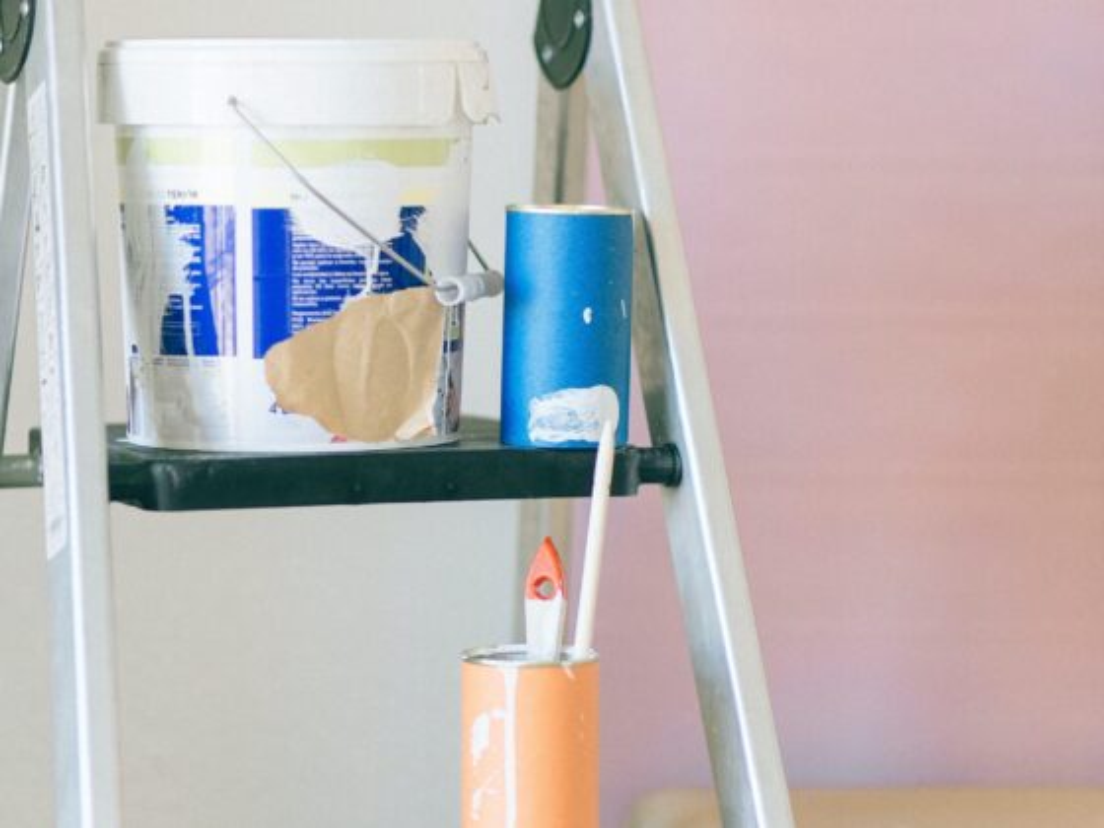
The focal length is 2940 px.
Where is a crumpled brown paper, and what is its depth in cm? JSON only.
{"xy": [365, 367], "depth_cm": 172.5}
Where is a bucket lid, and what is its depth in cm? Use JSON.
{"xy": [296, 79], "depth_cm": 169.8}
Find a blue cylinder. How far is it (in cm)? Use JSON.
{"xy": [566, 324], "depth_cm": 176.1}
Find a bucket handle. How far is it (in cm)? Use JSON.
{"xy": [440, 284], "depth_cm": 174.9}
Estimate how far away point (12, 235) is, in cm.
185.5
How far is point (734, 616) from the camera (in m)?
1.729
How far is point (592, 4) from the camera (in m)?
1.851
